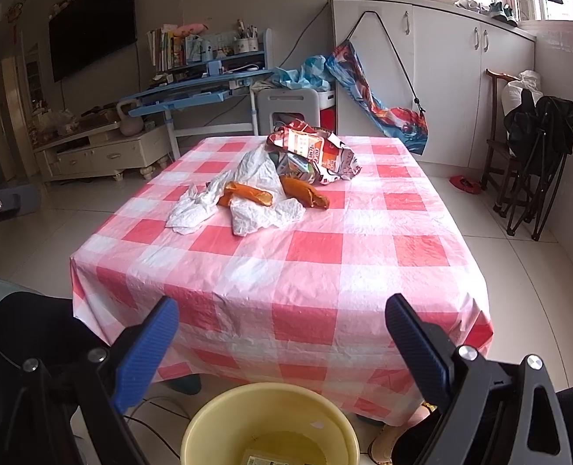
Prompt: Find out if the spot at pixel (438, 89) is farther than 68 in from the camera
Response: nope

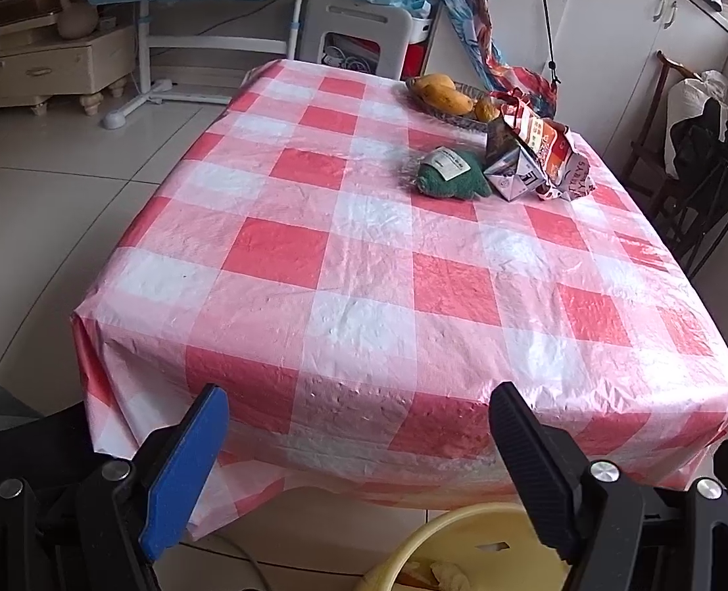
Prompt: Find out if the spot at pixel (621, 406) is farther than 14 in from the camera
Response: nope

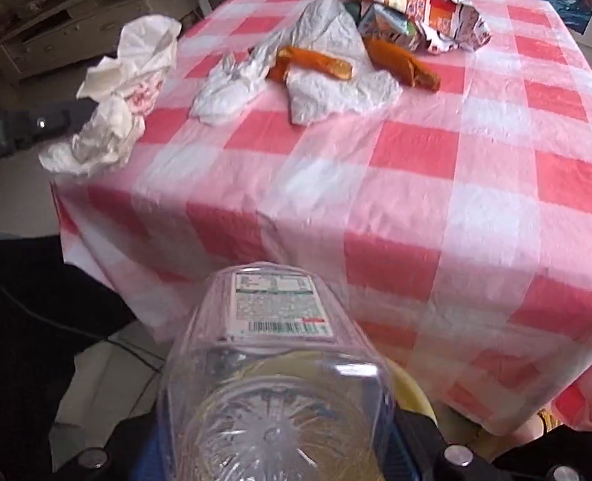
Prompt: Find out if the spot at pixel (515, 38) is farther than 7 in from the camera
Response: yep

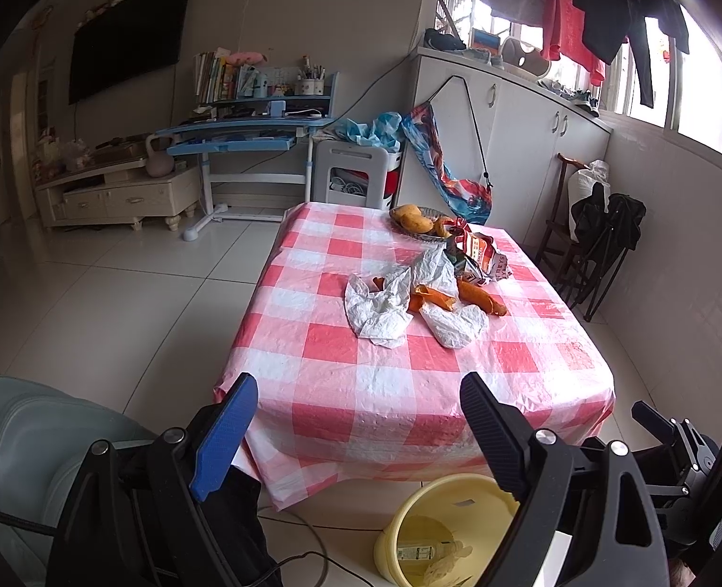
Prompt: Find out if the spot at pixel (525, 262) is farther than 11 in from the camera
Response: yep

